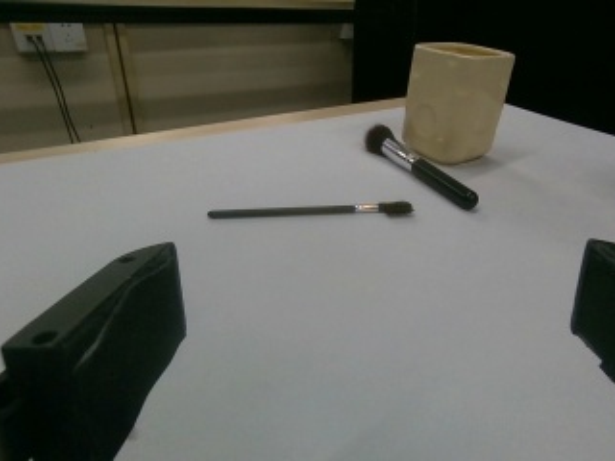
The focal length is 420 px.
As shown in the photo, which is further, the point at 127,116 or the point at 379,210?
the point at 127,116

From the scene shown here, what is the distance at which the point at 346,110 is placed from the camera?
660mm

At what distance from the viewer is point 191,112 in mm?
1600

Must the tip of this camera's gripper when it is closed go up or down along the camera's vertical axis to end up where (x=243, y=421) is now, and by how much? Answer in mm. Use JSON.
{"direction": "down", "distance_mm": 75}

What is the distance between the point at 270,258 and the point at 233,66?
149.0 centimetres

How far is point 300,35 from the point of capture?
170.0cm

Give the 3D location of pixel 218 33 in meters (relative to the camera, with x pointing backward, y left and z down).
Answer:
(-1.516, 0.317, -0.706)

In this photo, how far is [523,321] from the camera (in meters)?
0.236

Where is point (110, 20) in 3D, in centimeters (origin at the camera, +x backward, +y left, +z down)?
(-98.8, 45.1, -48.4)

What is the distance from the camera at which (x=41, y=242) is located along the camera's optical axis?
291 millimetres

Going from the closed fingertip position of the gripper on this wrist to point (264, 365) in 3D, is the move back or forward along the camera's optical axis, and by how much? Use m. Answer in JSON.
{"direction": "forward", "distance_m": 0.094}

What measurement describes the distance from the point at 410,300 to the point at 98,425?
20.8cm

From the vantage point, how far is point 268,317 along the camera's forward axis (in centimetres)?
23.5

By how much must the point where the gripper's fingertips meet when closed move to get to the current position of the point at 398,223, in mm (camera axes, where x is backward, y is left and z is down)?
(-215, -55, -13)

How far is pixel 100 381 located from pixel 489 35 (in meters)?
1.274

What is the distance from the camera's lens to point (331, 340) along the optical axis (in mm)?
221

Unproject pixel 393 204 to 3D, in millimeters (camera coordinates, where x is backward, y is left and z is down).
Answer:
(-343, -72, -22)

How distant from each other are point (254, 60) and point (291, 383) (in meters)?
1.627

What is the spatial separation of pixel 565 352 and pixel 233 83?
63.48 inches

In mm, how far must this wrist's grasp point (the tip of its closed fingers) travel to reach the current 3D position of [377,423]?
104

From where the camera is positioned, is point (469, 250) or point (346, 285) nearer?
point (346, 285)

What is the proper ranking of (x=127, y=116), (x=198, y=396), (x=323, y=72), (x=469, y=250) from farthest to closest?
1. (x=323, y=72)
2. (x=127, y=116)
3. (x=469, y=250)
4. (x=198, y=396)

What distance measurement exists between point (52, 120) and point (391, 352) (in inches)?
56.93

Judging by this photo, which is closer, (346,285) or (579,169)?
(346,285)

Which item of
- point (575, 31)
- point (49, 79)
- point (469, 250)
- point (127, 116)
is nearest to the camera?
point (469, 250)

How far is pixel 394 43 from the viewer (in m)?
1.333

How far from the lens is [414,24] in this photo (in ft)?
4.310
